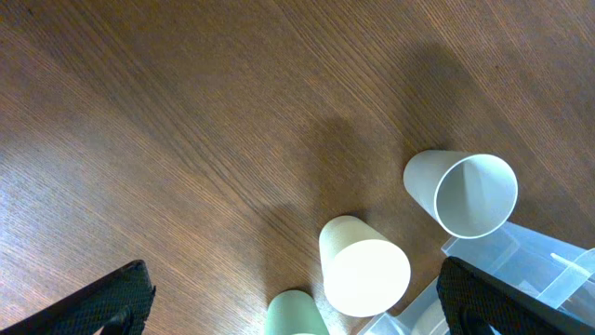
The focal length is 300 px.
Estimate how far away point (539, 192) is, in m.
0.363
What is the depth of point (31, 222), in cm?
30.3
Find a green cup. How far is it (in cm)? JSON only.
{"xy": [294, 317], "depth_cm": 29.5}
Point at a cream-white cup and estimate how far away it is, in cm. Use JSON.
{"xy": [461, 184], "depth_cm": 32.0}
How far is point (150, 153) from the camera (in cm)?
30.2
